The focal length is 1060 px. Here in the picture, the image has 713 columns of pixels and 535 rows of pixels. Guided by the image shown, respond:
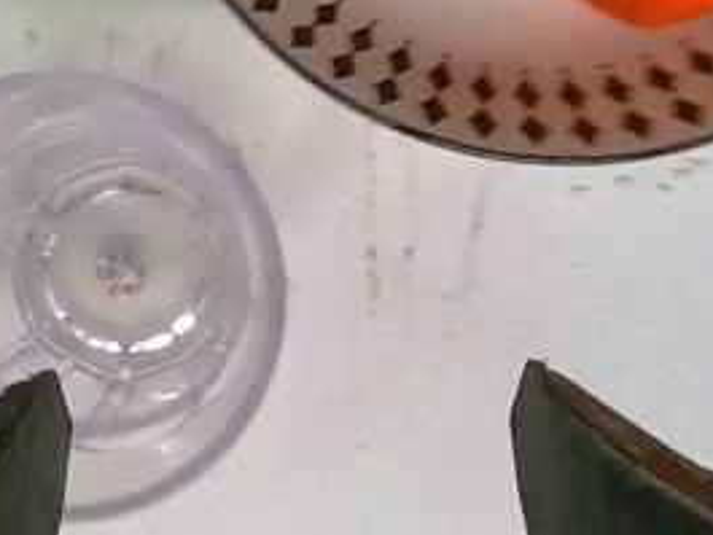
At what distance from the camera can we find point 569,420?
0.425 feet

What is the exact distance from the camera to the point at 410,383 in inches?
11.13

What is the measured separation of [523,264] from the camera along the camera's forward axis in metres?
0.283

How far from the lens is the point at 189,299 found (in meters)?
0.278

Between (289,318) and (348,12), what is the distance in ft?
0.265

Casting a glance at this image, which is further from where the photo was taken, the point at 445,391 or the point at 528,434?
the point at 445,391

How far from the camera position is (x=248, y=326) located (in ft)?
0.917

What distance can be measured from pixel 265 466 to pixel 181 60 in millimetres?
110

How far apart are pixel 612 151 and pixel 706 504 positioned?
0.506 ft

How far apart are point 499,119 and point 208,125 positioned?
0.250 ft

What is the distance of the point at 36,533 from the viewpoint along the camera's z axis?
5.03 inches

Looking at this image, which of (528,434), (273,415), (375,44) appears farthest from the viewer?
(273,415)

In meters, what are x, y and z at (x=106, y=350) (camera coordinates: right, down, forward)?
(-0.067, 0.022, 0.278)

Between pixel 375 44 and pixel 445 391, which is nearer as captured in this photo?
pixel 375 44

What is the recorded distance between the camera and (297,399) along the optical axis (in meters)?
0.281

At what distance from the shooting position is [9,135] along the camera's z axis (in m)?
0.272

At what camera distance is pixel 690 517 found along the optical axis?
97 mm

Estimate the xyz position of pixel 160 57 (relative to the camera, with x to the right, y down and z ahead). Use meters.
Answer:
(-0.052, -0.055, 0.273)

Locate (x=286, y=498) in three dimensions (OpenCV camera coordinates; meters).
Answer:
(-0.019, 0.062, 0.283)

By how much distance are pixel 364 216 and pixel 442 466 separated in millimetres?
69

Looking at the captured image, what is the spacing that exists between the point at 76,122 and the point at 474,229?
0.109 metres

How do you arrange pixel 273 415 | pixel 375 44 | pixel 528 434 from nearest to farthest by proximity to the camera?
pixel 528 434 < pixel 375 44 < pixel 273 415
